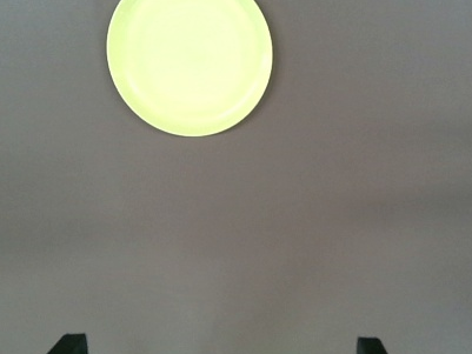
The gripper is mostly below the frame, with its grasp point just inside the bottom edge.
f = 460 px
quick check: the yellow plate near column 190, row 45 left or right of the tool tip
left

How much reach is still needed along the approach axis to get level with the yellow plate near column 190, row 45?
about 37.8 centimeters

